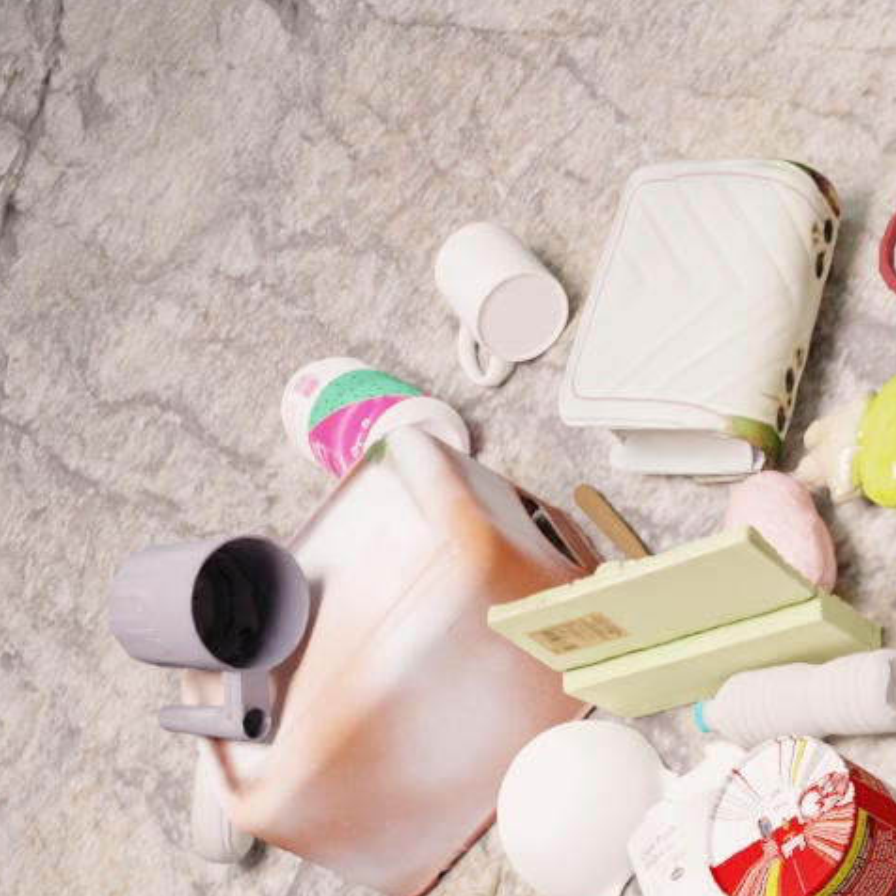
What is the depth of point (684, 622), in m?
0.96
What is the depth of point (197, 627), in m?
1.02
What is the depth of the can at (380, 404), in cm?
131.5
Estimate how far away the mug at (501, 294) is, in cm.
130.4
